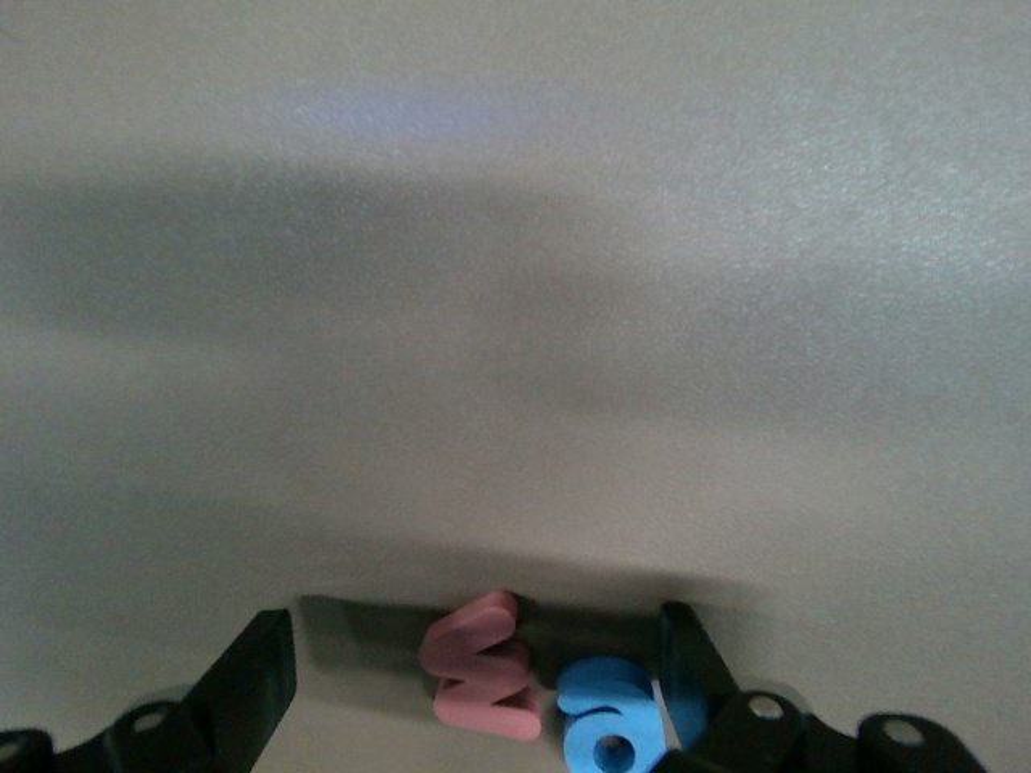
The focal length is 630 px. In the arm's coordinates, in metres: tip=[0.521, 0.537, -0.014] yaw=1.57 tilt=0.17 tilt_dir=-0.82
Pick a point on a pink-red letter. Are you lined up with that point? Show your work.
Pink-red letter: pixel (482, 683)
Where the gripper would land: (477, 615)
Offset right in the picture ≈ 0.005 m
Offset up in the picture ≈ -0.004 m
Picture right, in the arm's axes = (cos(yaw), sin(yaw)) = (cos(1.57), sin(1.57)) = (0.001, 1.000)
Picture up, in the arm's axes = (-sin(yaw), cos(yaw)) = (-1.000, 0.001)
Move = offset right * picture right + offset up * picture up = 0.005 * (0.001, 1.000) + (-0.004) * (-1.000, 0.001) = (0.004, 0.005) m
New position = tip + move = (0.521, 0.537) + (0.004, 0.005) = (0.525, 0.542) m
Distance to move = sqrt(0.004^2 + 0.005^2) = 0.006 m
Lined up (within 0.02 m)? 0.006 < 0.02, so yes
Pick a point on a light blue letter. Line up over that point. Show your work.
Light blue letter: pixel (611, 733)
Where the gripper would land: (477, 615)
Offset right in the picture ≈ 0.035 m
Offset up in the picture ≈ -0.015 m
Picture right, in the arm's axes = (cos(yaw), sin(yaw)) = (cos(1.57), sin(1.57)) = (0.001, 1.000)
Picture up, in the arm's axes = (-sin(yaw), cos(yaw)) = (-1.000, 0.001)
Move = offset right * picture right + offset up * picture up = 0.035 * (0.001, 1.000) + (-0.015) * (-1.000, 0.001) = (0.015, 0.035) m
New position = tip + move = (0.521, 0.537) + (0.015, 0.035) = (0.536, 0.572) m
Distance to move = sqrt(0.015^2 + 0.035^2) = 0.038 m
Lined up to begin with (within 0.02 m)? 0.038 >= 0.02, so no
